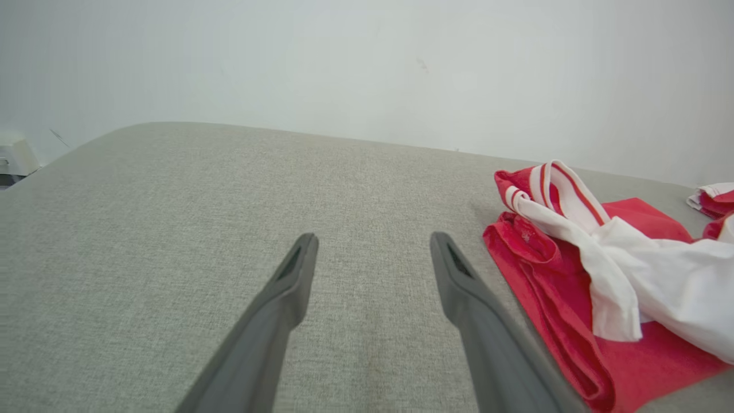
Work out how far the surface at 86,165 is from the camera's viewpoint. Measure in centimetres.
29.5 centimetres.

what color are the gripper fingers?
dark grey

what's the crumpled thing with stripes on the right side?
a piece of clothing or fabric

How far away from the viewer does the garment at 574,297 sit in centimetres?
18.9 centimetres.

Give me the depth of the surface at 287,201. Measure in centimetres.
25.6 centimetres.

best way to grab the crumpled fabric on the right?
pinch a raised fold and lift slowly

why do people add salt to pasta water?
It seasons the pasta as it cooks.

